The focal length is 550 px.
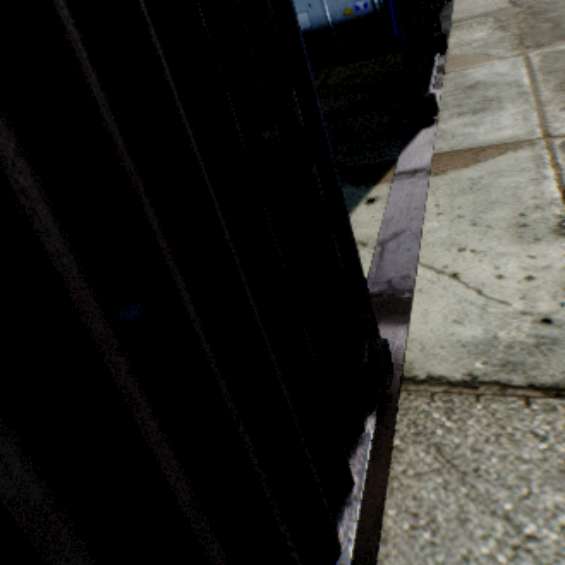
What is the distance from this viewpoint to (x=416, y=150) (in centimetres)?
849

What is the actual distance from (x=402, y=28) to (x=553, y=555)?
7.35 metres

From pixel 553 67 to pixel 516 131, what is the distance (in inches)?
104

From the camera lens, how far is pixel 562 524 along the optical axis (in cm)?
372

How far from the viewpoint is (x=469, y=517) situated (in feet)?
12.7

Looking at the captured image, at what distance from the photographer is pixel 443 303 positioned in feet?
18.3

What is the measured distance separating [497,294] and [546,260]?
68 centimetres

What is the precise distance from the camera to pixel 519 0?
14528 millimetres

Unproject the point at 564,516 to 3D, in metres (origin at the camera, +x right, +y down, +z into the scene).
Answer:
(1.64, 1.35, 3.76)

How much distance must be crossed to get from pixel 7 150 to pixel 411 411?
3913mm

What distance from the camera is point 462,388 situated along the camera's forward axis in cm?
470

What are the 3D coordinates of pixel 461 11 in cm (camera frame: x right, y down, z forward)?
(500, -776, 1551)

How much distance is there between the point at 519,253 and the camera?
5910mm

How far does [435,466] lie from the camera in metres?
4.21

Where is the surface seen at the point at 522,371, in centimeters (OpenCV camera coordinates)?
(183, 65, 470)

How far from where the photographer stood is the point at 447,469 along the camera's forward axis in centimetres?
417

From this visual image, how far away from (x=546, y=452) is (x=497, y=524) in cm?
65
